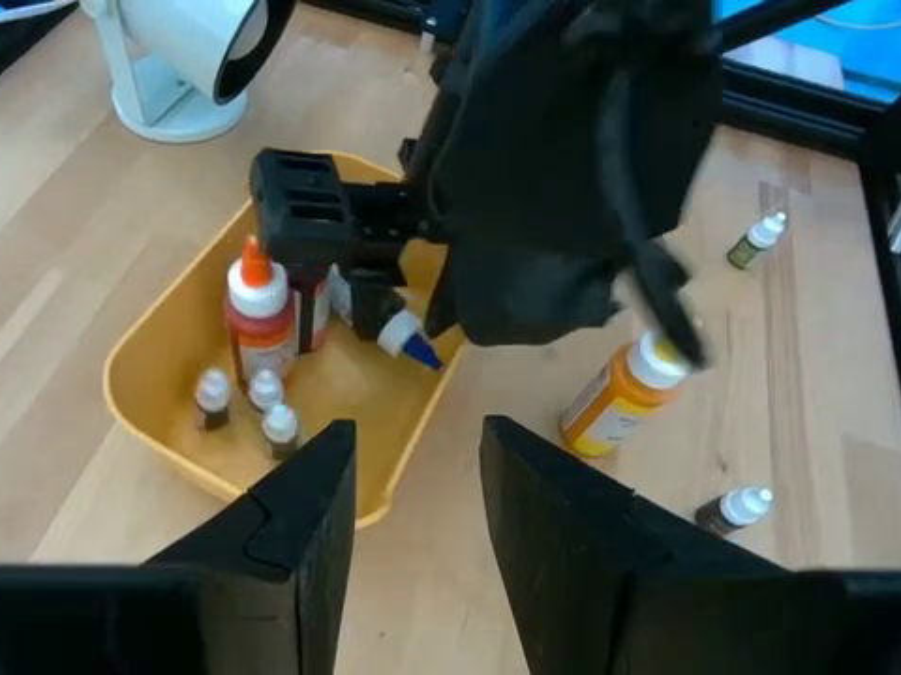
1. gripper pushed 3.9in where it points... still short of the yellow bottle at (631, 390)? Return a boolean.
true
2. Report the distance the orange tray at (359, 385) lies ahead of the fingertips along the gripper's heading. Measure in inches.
9in
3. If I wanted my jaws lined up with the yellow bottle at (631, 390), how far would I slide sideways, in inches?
5in to the right
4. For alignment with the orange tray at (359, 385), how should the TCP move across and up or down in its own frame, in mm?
16mm to the left, 94mm down
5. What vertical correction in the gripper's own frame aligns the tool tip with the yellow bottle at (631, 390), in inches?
3in down
